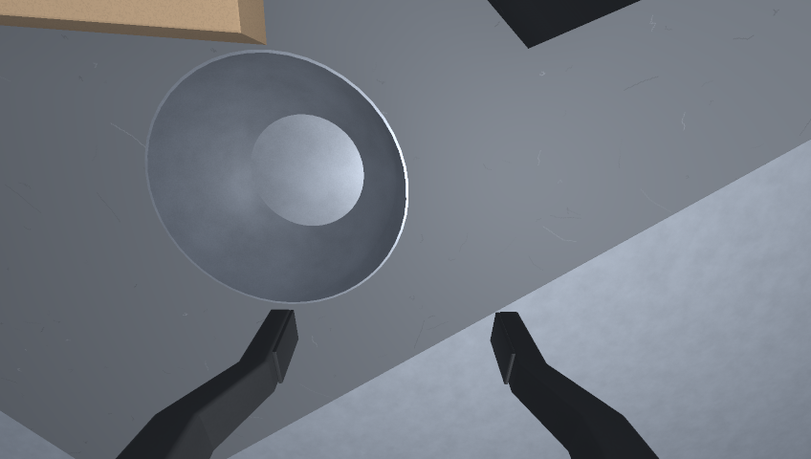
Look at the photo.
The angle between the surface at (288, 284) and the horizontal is 73 degrees.
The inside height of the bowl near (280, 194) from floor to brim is 6.2 centimeters.
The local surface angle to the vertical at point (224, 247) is 22 degrees.
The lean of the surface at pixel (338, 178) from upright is 90 degrees.
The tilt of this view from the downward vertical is 21 degrees.
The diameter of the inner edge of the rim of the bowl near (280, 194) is 14.5 centimeters.
